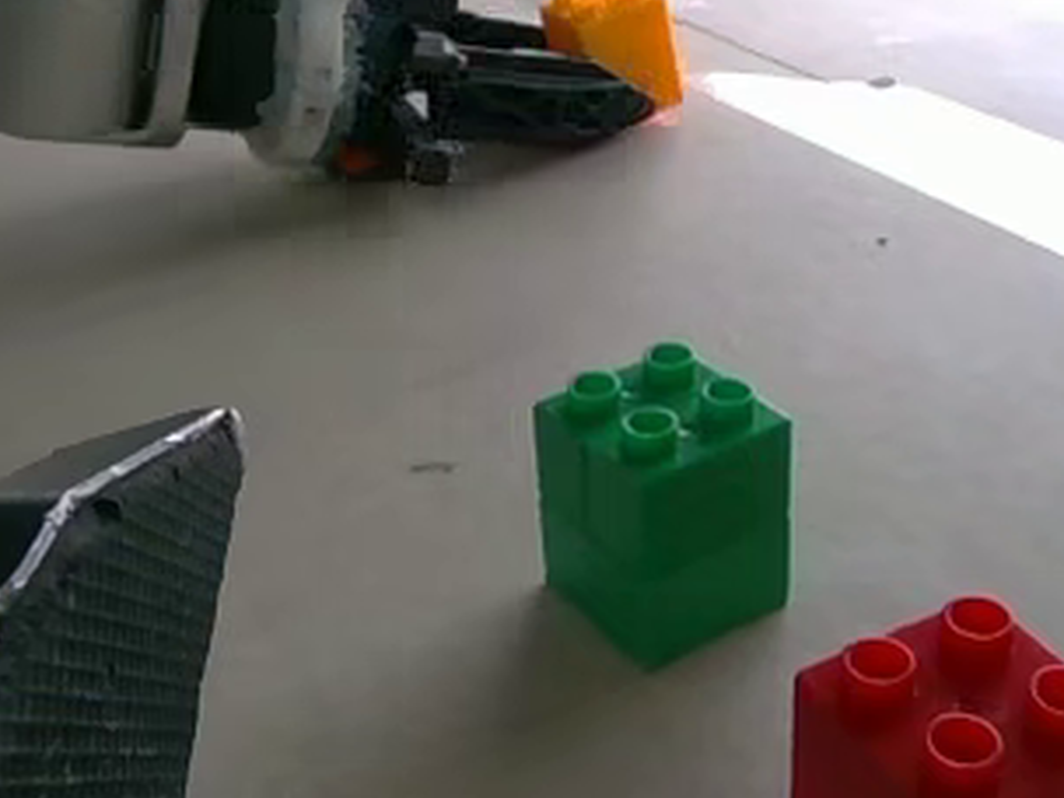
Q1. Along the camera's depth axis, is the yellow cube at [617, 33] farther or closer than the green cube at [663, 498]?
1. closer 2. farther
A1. 2.

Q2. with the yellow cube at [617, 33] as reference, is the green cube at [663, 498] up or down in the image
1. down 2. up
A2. 1.

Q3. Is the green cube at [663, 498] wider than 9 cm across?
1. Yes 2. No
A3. 2.

